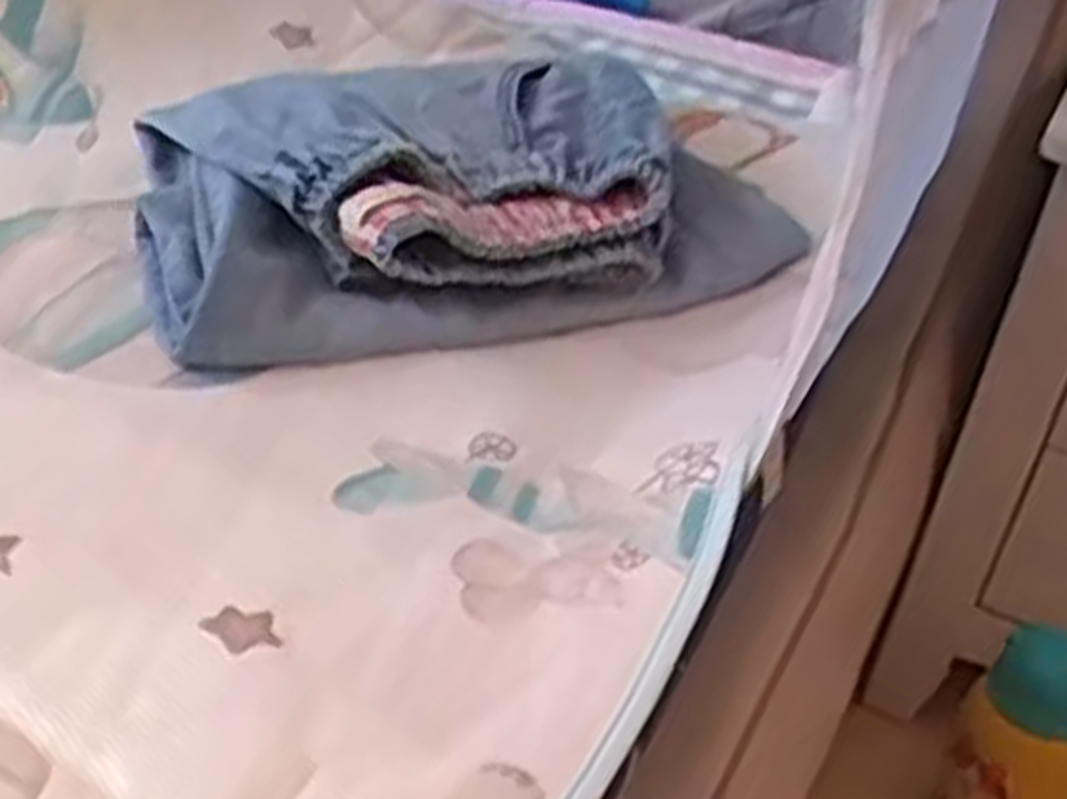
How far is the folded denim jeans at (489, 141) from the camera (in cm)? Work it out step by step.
Edge pixels: (143, 285), (796, 221)
Actual span ≈ 33.4 cm
Apparent span = √((796 − 143)² + (285 − 221)²) = 656 px
Focal length ≈ 1450 px
Depth = focal length × actual span / apparent span = 1450 × 33.4 / 656 = 73.8 cm
